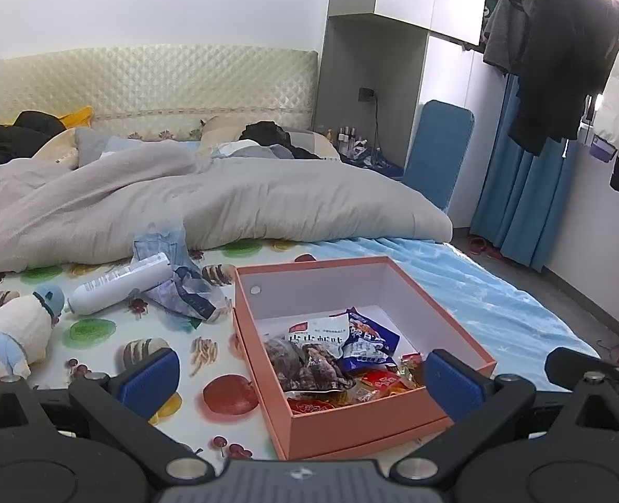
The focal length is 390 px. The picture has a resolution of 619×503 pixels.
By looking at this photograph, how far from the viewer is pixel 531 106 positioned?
124.8cm

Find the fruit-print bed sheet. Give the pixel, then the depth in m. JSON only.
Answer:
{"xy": [106, 331], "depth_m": 0.630}

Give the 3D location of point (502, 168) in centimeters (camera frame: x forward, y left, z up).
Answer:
(231.6, -127.4, 55.2)

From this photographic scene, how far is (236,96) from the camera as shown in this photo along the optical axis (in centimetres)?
196.9

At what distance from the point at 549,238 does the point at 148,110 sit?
8.010 ft

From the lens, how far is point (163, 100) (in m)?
1.82

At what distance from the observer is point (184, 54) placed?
1.77 meters

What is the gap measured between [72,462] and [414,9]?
2119 mm

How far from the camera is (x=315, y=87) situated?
6.985 ft

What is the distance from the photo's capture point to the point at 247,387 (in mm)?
574

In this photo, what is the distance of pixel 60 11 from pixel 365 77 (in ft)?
5.95

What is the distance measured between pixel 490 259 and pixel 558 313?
0.61m

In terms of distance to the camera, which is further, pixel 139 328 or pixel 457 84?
pixel 457 84

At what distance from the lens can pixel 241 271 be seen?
0.67 meters

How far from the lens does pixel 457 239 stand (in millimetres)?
2562

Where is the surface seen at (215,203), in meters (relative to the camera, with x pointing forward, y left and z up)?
(0.927, 0.227, 0.117)

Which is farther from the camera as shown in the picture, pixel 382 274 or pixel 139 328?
pixel 382 274

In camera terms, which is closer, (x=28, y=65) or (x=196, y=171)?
(x=196, y=171)
